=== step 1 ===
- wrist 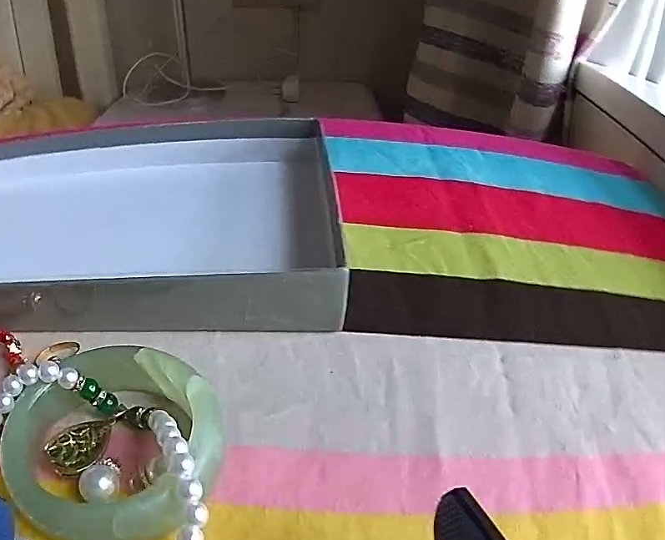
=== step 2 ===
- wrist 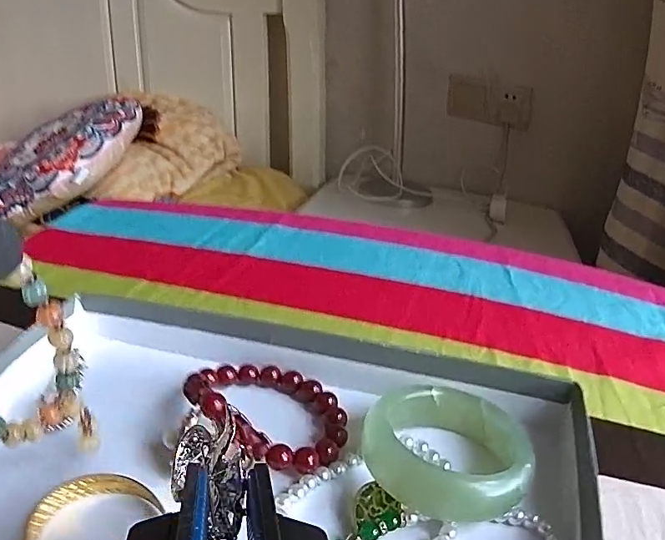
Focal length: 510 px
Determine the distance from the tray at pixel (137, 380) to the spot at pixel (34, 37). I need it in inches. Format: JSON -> {"answer_in": 51.9}
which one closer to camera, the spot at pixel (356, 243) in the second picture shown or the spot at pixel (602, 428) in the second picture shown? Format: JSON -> {"answer": "spot at pixel (602, 428) in the second picture shown"}
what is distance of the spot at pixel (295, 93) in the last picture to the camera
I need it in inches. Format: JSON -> {"answer_in": 41.6}
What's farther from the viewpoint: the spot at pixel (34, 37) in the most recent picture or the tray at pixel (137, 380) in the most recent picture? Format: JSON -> {"answer": "spot at pixel (34, 37) in the most recent picture"}
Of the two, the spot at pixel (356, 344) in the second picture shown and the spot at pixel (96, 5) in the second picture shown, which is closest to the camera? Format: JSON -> {"answer": "spot at pixel (356, 344) in the second picture shown"}
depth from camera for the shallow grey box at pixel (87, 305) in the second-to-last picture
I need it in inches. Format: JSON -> {"answer_in": 8.0}
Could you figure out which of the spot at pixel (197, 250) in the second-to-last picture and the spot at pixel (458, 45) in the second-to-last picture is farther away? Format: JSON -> {"answer": "spot at pixel (458, 45) in the second-to-last picture"}
